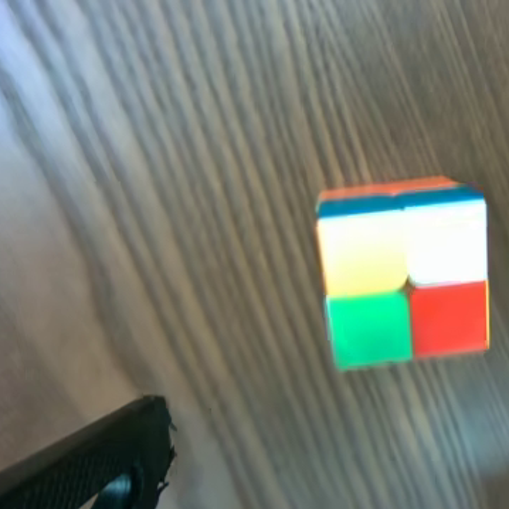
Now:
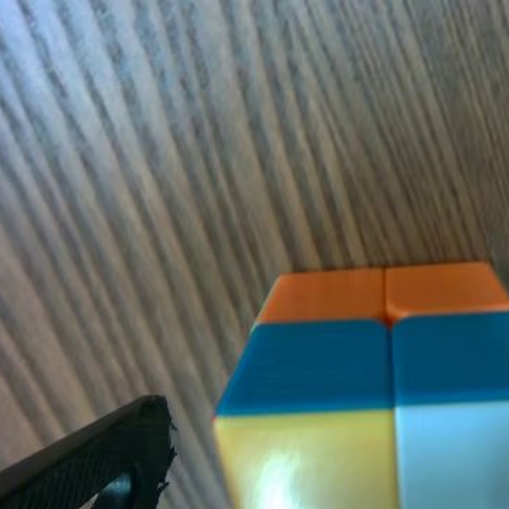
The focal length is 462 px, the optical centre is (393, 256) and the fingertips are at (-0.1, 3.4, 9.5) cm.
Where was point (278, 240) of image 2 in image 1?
[319, 169]
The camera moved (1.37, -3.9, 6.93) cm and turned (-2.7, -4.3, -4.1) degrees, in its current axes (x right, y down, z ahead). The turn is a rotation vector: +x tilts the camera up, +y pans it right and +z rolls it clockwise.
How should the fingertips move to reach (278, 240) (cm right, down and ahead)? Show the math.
Same point in image 1: (319, 169)
Lens distortion: small
With the camera's turn undone = (319, 169) rotated by (2.7, 4.3, 4.1) degrees = (361, 143)
Shift in y = 143 - 240 = -97 px
Pixels from centre = 143 - 256 = -113 px
Depth = (focal length × move down - pixels from centre × move ahead) / shift = (462 × (-3.9) - (-113) × 6.93) / (-97) = (-1801.8 - (-783.09)) / (-97) = -1018.71 / (-97) = 10.5 cm
Right of the camera = (x - centre x) × depth / focal length = (278 - 393) × 10.5 / 462 = -2.6 cm
Down from the camera = (y - centre y) × depth / focal length = (240 - 256) × 10.5 / 462 = -0.4 cm
Offset = (right, down, depth) - fingertips = (-2.6, -0.4, 10.5) - (-0.1, 3.4, 9.5) = (-2.5, -3.8, 1.0) cm
Would closing now pinch that exact spot? no
